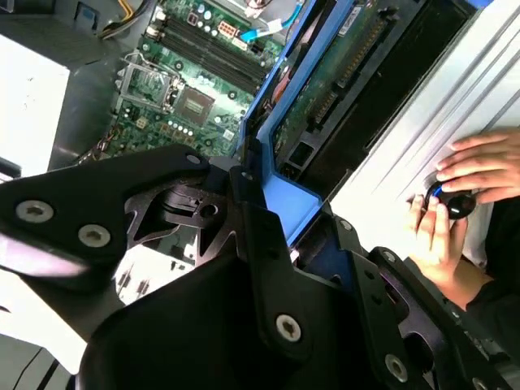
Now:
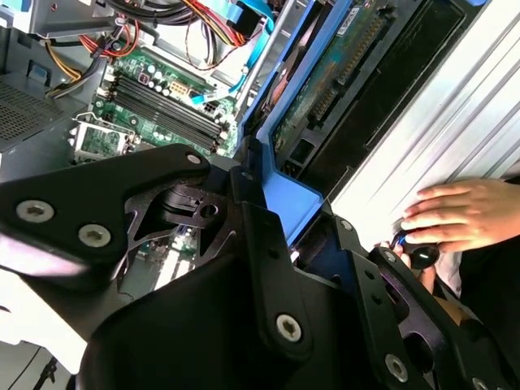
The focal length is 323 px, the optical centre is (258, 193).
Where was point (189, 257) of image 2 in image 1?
hidden
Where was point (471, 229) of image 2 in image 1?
[511, 174]
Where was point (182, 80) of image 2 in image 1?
[230, 21]
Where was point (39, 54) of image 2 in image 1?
out of view
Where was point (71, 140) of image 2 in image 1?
[119, 81]
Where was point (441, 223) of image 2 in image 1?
[479, 171]
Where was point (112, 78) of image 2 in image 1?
[163, 16]
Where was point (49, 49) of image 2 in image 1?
out of view
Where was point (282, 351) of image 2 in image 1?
on the gripper
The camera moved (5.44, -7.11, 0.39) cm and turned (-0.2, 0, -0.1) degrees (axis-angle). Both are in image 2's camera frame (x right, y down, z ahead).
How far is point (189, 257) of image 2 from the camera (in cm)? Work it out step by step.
Same point in image 1: hidden, so can't triangulate
Depth ~ 49.2 cm
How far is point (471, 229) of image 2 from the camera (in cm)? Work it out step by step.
Same point in image 1: (511, 174)
Lens distortion: small
Without the rotation = (511, 174) rotated by (0.2, 0, 0.1) degrees = (511, 173)
Shift in y = 173 - 229 = -56 px
Pixels from centre = 173 - 193 = -20 px
Depth = (focal length * move down - pixels from centre * move ahead) / shift = (323 * (-7.11) - (-20) * 0.39) / (-56) = (-2296.53 - (-7.8)) / (-56) = -2288.73 / (-56) = 40.9 cm
